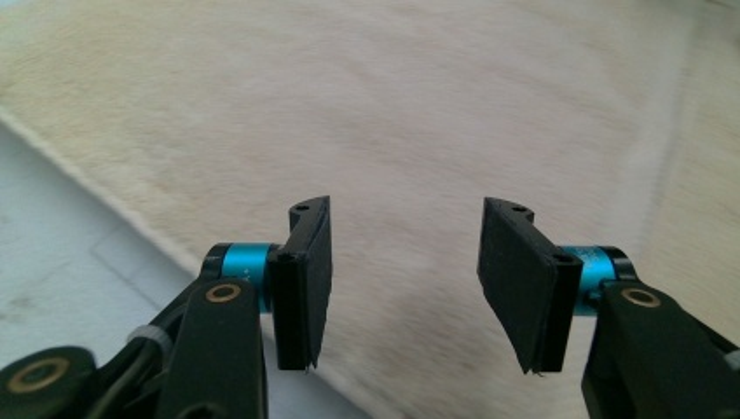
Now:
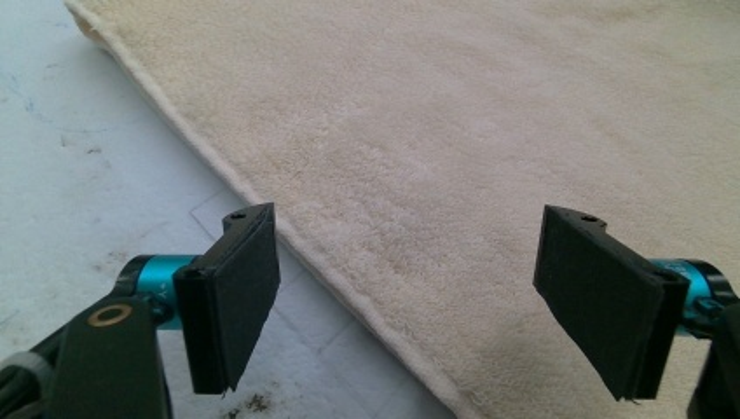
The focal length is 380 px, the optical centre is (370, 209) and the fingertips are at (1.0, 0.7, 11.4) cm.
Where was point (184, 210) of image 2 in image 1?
[83, 249]
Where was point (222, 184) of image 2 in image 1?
[119, 219]
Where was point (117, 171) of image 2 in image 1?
[16, 224]
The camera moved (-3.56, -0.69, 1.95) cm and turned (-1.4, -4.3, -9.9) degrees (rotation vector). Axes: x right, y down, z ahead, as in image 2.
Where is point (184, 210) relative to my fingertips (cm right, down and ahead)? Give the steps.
Same point in image 1: (83, 249)
Lens distortion: small
With the camera's turn undone = (83, 249) rotated by (1.4, 4.3, 9.9) degrees = (124, 193)
Shift in x = 124 − 184 = -60 px
Pixels from centre = 124 − 370 = -246 px
Depth = (focal length × move right − pixels from centre × move ahead) / shift = (380 × (-3.56) − (-246) × 1.95) / (-60) = (-1352.8 − (-479.7)) / (-60) = -873.1 / (-60) = 14.6 cm
Right of the camera = (x − centre x) × depth / focal length = (184 − 370) × 14.6 / 380 = -7.1 cm
Down from the camera = (y − centre y) × depth / focal length = (210 − 209) × 14.6 / 380 = 0.0 cm
From the fingertips = (right, down, depth) − fingertips = (-7.1, 0.0, 14.6) − (1.0, 0.7, 11.4) = (-8.1, -0.7, 3.2) cm
Between the fingers? no
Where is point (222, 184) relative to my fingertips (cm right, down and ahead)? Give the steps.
Same point in image 1: (119, 219)
Lens distortion: small
With the camera's turn undone = (119, 219) rotated by (1.4, 4.3, 9.9) degrees = (160, 170)
Shift in x = 160 − 222 = -62 px
Pixels from centre = 160 − 370 = -210 px
Depth = (focal length × move right − pixels from centre × move ahead) / shift = (380 × (-3.56) − (-210) × 1.95) / (-62) = (-1352.8 − (-409.5)) / (-62) = -943.3 / (-62) = 15.2 cm
Right of the camera = (x − centre x) × depth / focal length = (222 − 370) × 15.2 / 380 = -5.9 cm
Down from the camera = (y − centre y) × depth / focal length = (184 − 209) × 15.2 / 380 = -1.0 cm
From the fingertips = (right, down, depth) − fingertips = (-5.9, -1.0, 15.2) − (1.0, 0.7, 11.4) = (-6.9, -1.7, 3.8) cm
Between the fingers? no
